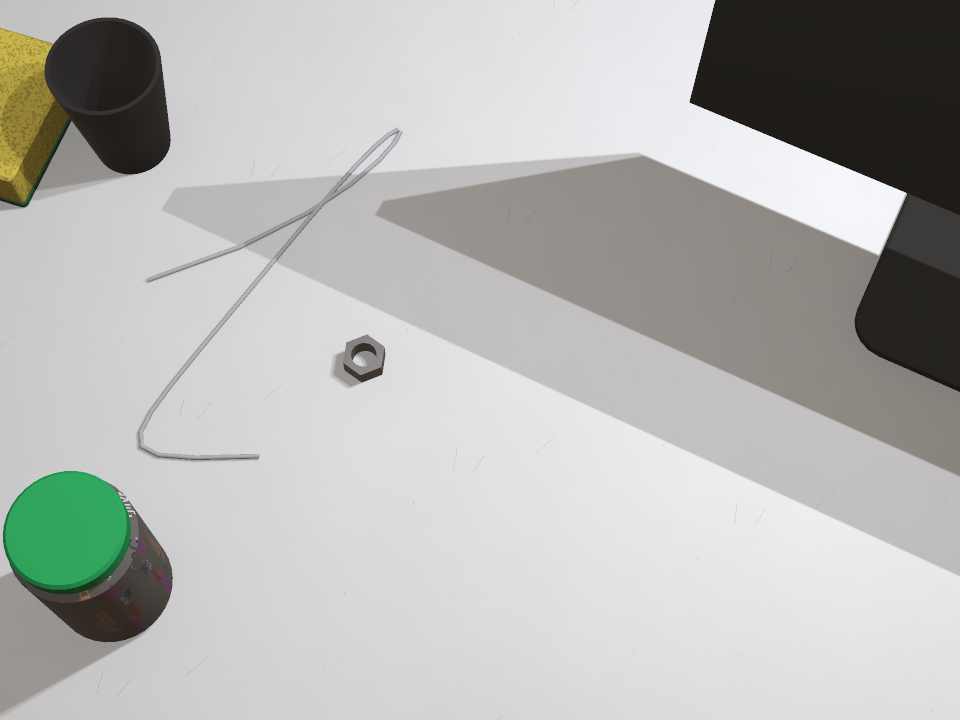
Depth reading at the nut near [360, 347]?
98.7 cm
Depth reading at the point at [27, 151]?
100.8 cm
Depth reading at the jar near [87, 556]?
80.5 cm
Depth reading at the cup near [110, 81]?
103.0 cm
Depth reading at the point at [822, 169]?
105.1 cm
Depth reading at the point at [540, 443]?
97.0 cm
